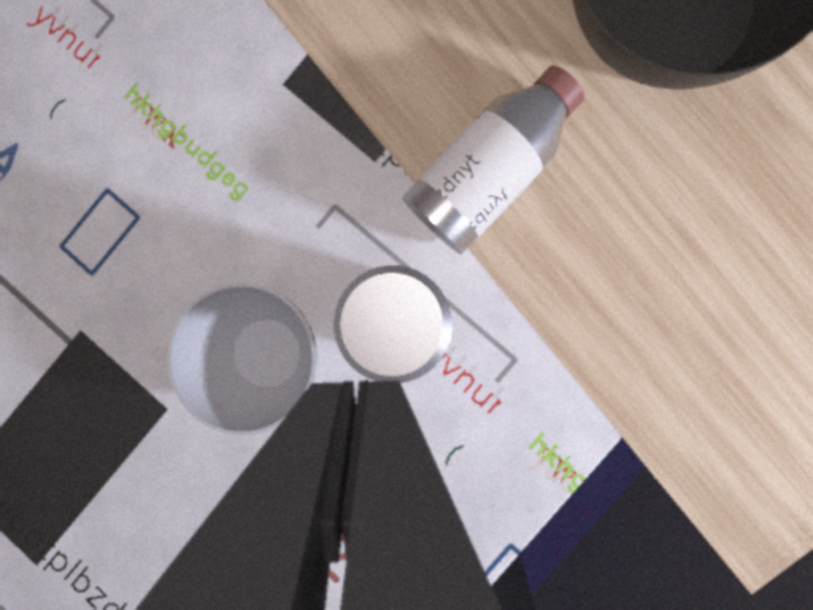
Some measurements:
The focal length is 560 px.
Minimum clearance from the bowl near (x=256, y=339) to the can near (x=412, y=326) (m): 0.03
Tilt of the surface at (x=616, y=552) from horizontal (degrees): 90
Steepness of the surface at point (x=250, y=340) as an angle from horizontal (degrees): 0
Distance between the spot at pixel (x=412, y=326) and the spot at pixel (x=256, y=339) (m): 0.18
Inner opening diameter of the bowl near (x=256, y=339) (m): 0.09
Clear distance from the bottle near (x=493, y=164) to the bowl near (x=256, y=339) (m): 0.09
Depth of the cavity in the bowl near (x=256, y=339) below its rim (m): 0.05
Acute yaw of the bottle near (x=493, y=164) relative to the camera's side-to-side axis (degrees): 46
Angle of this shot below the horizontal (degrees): 86
